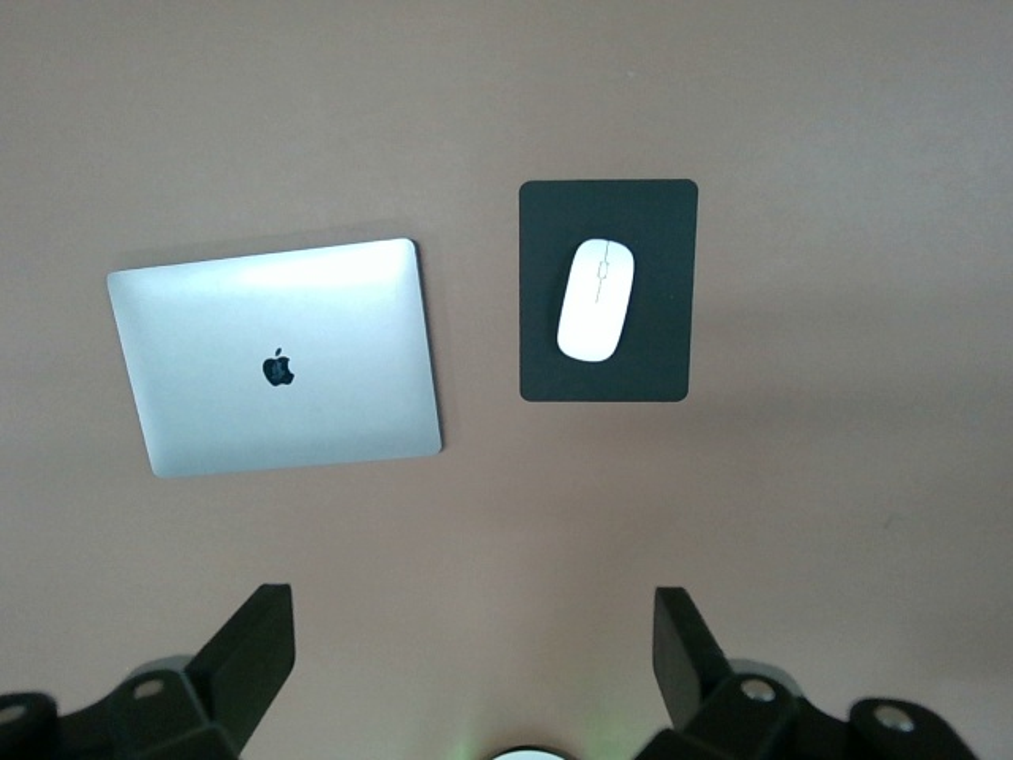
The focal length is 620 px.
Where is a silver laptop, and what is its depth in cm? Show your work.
Location: (273, 360)
Opposite edges: (131, 378), (428, 345)
Apparent size = √((428 − 131)² + (378 − 345)²) = 299 px
Actual size ≈ 30.5 cm
Distance from the camera = focal length × actual size ÷ apparent size = 620 × 30.5 ÷ 299 = 63.2 cm
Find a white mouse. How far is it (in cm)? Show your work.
Location: (599, 284)
Opposite edges: (584, 359), (607, 241)
Apparent size = √((607 − 584)² + (359 − 241)²) = 120 px
Actual size ≈ 11.0 cm
Distance from the camera = focal length × actual size ÷ apparent size = 620 × 11.0 ÷ 120 = 56.8 cm
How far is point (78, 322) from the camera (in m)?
0.606
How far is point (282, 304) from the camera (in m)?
0.587
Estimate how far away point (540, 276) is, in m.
0.582
